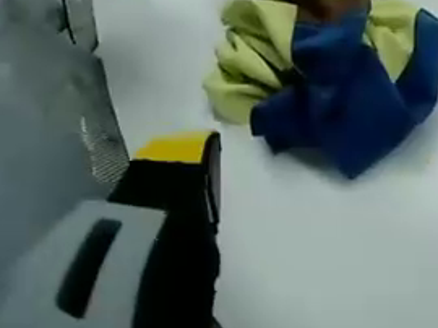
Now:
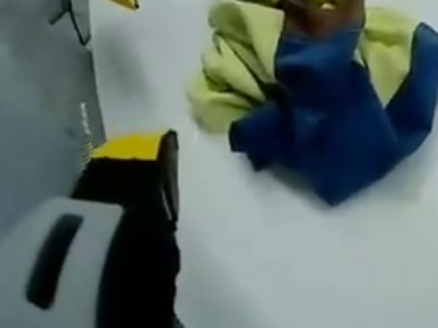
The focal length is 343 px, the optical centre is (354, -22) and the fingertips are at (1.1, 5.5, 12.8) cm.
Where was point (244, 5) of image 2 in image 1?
[256, 1]
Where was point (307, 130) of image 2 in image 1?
[322, 106]
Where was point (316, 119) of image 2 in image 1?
[330, 94]
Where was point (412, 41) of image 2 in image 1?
[414, 25]
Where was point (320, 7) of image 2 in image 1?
out of view
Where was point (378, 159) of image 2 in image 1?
[392, 130]
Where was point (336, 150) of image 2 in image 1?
[352, 123]
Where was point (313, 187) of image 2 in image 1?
[332, 163]
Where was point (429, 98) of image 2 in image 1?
[433, 74]
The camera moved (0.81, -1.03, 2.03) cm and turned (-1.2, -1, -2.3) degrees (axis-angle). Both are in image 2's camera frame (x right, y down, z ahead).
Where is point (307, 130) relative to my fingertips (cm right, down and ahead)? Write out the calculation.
Same point in image 1: (322, 106)
Lens distortion: too large to triangulate
Estimated depth ~ 15.8 cm
Right of the camera ~ -2.3 cm
Down from the camera ~ 7.6 cm
Offset = (right, down, depth) - fingertips = (-2.3, 7.6, 15.8) - (1.1, 5.5, 12.8) = (-3.4, 2.1, 3.0) cm
Between the fingers? no
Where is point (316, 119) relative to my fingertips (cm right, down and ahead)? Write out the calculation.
Same point in image 1: (330, 94)
Lens distortion: too large to triangulate
Estimated depth ~ 16.0 cm
Right of the camera ~ -1.9 cm
Down from the camera ~ 7.0 cm
Offset = (right, down, depth) - fingertips = (-1.9, 7.0, 16.0) - (1.1, 5.5, 12.8) = (-3.0, 1.5, 3.2) cm
Between the fingers? no
